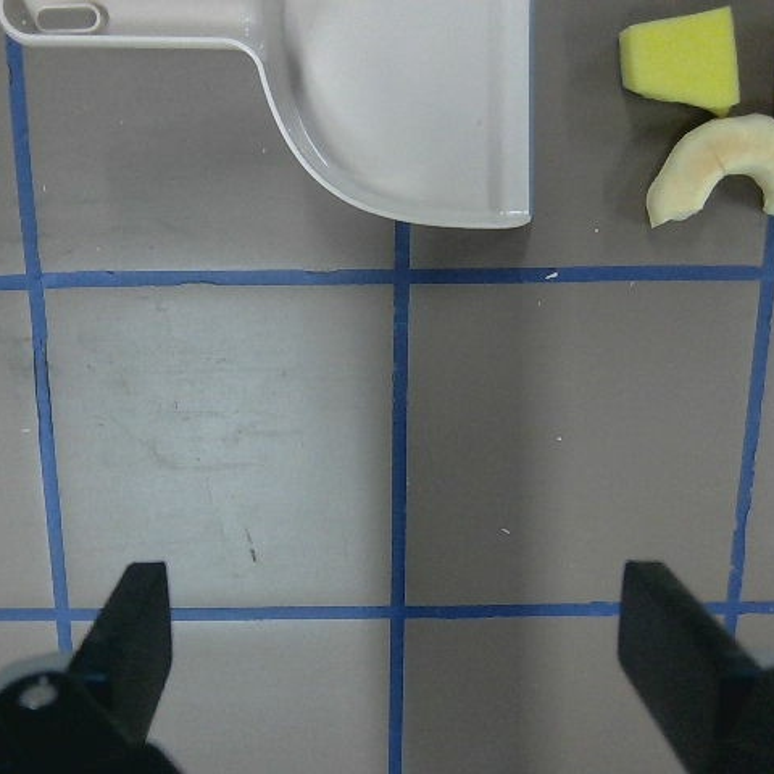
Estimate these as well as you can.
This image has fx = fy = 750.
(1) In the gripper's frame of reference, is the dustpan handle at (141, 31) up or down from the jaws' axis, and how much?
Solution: 169 mm up
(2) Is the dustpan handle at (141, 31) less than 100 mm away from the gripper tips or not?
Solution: nope
